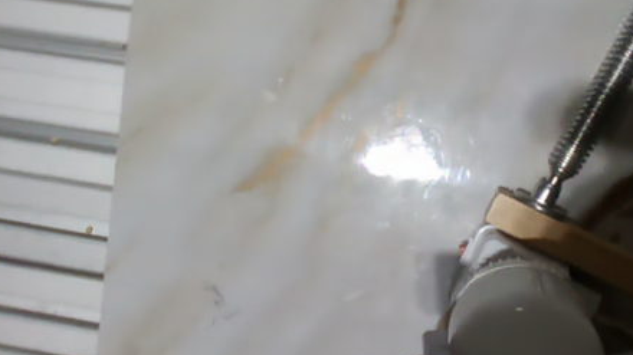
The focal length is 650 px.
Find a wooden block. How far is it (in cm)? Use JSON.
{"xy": [547, 234], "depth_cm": 28.3}
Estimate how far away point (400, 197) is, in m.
0.314
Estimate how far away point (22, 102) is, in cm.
33.3
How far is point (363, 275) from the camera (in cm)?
31.8
